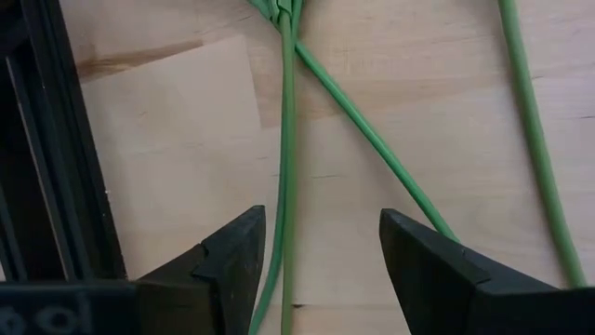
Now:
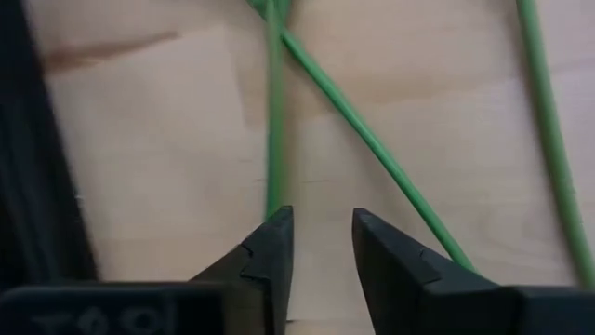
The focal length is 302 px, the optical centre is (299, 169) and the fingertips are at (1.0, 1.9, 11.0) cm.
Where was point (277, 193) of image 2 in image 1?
[291, 188]
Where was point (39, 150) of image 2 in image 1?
[74, 149]
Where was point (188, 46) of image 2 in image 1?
[209, 55]
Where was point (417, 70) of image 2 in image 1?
[416, 77]
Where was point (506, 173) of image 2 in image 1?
[495, 170]
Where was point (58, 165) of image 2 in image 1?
[89, 164]
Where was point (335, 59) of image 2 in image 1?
[342, 66]
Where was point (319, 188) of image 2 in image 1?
[329, 183]
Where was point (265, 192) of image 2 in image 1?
[279, 186]
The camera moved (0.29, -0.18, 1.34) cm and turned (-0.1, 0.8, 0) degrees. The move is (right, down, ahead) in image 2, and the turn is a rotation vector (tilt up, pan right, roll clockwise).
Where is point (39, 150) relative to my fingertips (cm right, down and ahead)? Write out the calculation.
Same point in image 1: (74, 149)
Lens distortion: small
Without the rotation = (74, 149) rotated by (0.1, -0.8, 0) degrees = (67, 148)
Shift in x = 67 - 39 = 28 px
Pixels from centre = 67 - 299 = -232 px
Depth = (focal length · move right - pixels from centre · move ahead) / shift = (302 · 0.29 - (-232) · 1.34) / 28 = (87.58 - (-310.88)) / 28 = 398.46 / 28 = 14.2 cm
Right of the camera ≈ -12.4 cm
Down from the camera ≈ -0.9 cm
From the fingertips = (right, down, depth) - fingertips = (-12.4, -0.9, 14.2) - (1.0, 1.9, 11.0) = (-13.4, -2.8, 3.2) cm
Between the fingers? no
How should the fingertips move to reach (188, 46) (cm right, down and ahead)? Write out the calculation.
Same point in image 1: (209, 55)
Lens distortion: small
Without the rotation = (209, 55) rotated by (0.1, -0.8, 0) degrees = (204, 54)
Shift in x = 204 - 188 = 16 px
Pixels from centre = 204 - 299 = -95 px
Depth = (focal length · move right - pixels from centre · move ahead) / shift = (302 · 0.29 - (-95) · 1.34) / 16 = (87.58 - (-127.3)) / 16 = 214.88 / 16 = 13.4 cm
Right of the camera = (x - centre x) · depth / focal length = (188 - 299) · 13.4 / 302 = -4.9 cm
Down from the camera = (y - centre y) · depth / focal length = (46 - 169) · 13.4 / 302 = -5.5 cm
From the fingertips = (right, down, depth) - fingertips = (-4.9, -5.5, 13.4) - (1.0, 1.9, 11.0) = (-5.9, -7.4, 2.4) cm
Between the fingers? no
